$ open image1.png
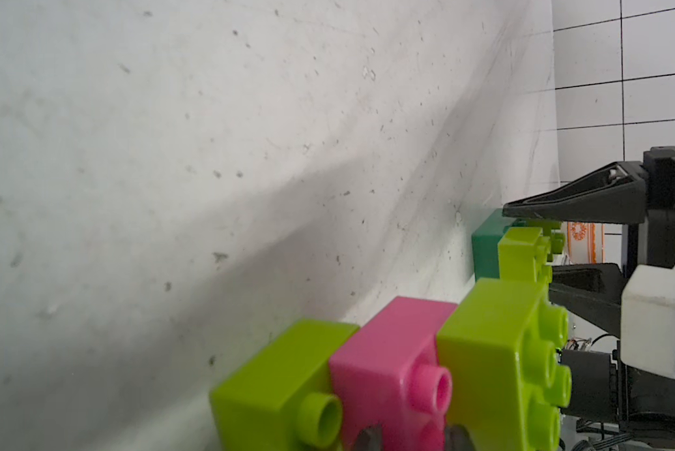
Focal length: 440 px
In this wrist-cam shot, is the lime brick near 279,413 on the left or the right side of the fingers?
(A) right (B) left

(B) left

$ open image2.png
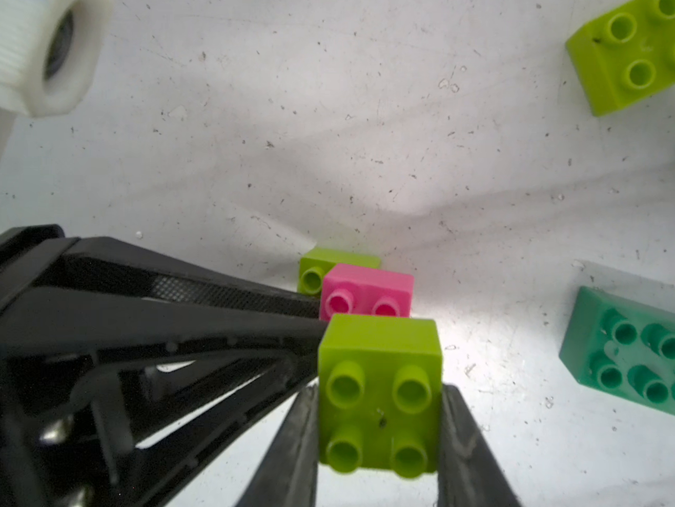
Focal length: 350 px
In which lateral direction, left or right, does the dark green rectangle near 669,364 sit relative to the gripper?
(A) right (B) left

(A) right

